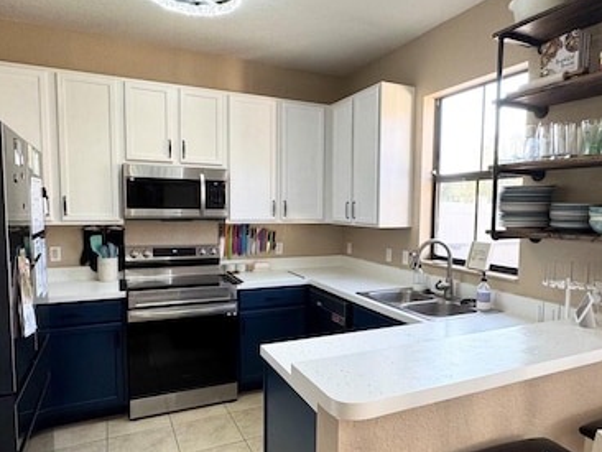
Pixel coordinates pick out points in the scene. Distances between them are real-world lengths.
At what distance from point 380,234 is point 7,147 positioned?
2658 millimetres

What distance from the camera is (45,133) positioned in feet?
9.87

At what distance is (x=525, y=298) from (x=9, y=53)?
364 centimetres

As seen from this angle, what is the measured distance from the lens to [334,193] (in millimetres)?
3655

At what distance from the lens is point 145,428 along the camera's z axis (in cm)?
281

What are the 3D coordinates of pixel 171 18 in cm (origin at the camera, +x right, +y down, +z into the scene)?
(-84, -136, 298)

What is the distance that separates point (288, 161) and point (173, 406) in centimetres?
206

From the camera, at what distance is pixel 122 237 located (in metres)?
3.42

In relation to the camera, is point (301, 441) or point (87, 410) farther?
point (87, 410)

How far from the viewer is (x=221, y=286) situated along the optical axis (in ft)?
10.3

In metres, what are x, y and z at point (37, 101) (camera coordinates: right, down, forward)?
(-1.72, -0.81, 2.99)

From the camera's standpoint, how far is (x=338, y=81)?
13.4ft

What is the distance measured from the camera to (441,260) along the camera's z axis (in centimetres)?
296

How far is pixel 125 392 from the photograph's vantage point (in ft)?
9.53

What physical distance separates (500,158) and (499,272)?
711 millimetres

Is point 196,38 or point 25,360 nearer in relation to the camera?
point 25,360

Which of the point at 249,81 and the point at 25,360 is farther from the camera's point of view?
the point at 249,81

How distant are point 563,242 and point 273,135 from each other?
2.31 metres

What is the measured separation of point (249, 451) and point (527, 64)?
2.66m

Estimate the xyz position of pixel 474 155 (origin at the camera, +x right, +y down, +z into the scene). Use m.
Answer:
(1.14, -0.45, 2.76)

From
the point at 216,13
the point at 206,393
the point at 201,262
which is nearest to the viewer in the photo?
the point at 216,13

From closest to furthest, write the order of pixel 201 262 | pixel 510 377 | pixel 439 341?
pixel 510 377
pixel 439 341
pixel 201 262

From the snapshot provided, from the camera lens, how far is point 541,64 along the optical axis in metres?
2.07
